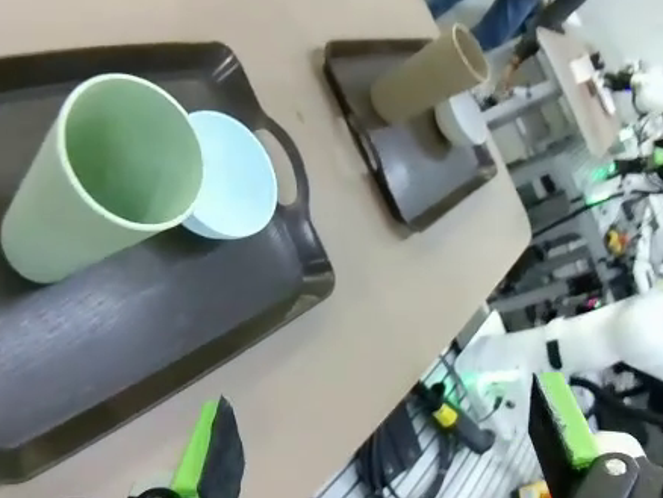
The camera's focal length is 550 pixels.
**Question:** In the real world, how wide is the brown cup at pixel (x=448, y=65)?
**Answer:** Around 0.072 metres.

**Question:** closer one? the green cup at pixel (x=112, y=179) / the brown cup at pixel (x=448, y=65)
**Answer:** The green cup.

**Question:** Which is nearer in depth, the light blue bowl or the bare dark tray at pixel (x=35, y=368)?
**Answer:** The bare dark tray.

